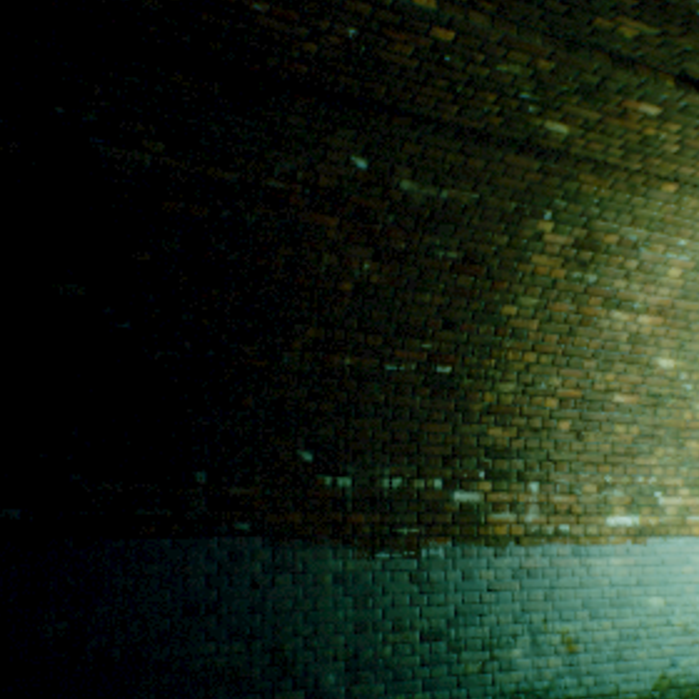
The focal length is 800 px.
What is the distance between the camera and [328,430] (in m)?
6.14

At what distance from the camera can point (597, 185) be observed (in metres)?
5.88

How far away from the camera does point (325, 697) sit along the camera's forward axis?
18.4 feet

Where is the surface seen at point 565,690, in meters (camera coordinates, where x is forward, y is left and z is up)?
(6.25, -1.83, -2.89)

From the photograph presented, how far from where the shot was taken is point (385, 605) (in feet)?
19.5

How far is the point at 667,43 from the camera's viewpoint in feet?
14.8

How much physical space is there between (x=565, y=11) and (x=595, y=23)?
0.21 meters

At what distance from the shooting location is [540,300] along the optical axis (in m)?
6.50

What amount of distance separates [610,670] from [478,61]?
4979mm

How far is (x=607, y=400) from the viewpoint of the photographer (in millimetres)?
6999

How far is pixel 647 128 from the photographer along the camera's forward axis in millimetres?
5135

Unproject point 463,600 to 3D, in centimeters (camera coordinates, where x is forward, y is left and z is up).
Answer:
(618, -94, -205)

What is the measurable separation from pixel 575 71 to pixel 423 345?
239cm

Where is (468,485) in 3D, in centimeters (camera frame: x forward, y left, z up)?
(646, -101, -116)

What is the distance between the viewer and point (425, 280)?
20.2 feet

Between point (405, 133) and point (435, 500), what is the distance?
2.80 m

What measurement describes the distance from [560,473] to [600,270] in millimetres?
1762
